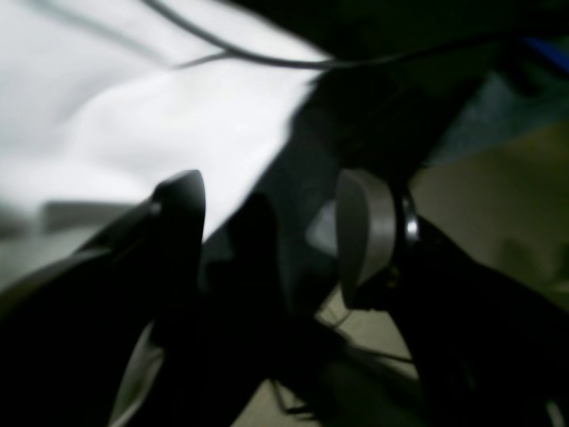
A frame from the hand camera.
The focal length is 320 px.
What depth does the camera see pixel [6, 268] at? Give it in inches.
Answer:
approximately 5.5 inches
ok so pixel [322, 147] and pixel [149, 57], which one is further away from the camera in this shot
Answer:
pixel [322, 147]
What's the distance between pixel [341, 142] and pixel [73, 25]? Give it in inches.
Answer:
approximately 6.3 inches
Which is at a greater distance from the camera, pixel [99, 103] or pixel [253, 20]?
Answer:
pixel [253, 20]
how far apart pixel [253, 20] and pixel [322, 147]
Give it in inches.
Answer:
approximately 3.5 inches
